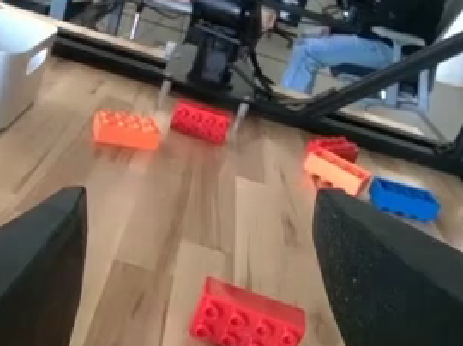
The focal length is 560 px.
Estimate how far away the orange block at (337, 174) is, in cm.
56.8
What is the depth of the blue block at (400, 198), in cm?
58.4
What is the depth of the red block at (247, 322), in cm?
32.2
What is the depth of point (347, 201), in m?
0.10
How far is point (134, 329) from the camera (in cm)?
32.7
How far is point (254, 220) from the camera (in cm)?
48.3
